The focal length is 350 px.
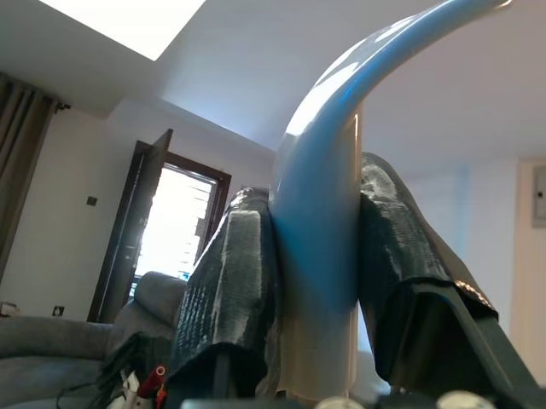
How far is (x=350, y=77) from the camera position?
6.6cm

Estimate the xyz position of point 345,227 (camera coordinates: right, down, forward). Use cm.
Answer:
(1.5, 0.6, 7.2)

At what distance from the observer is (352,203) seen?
7.2 cm

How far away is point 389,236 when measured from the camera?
62 mm

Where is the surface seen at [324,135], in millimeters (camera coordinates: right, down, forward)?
(10, -13, 68)

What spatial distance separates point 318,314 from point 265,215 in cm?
2.8

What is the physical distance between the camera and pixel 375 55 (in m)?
0.064

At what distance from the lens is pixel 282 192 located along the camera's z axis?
7.3cm

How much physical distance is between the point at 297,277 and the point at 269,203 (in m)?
0.017

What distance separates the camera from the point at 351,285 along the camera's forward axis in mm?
78

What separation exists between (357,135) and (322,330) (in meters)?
0.046

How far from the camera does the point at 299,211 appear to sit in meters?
0.072

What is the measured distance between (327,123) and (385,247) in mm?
26

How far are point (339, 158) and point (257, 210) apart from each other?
0.78 inches

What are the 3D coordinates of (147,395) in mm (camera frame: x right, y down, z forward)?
(-338, 524, 919)

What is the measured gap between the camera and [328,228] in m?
0.072

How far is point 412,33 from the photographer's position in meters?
0.062
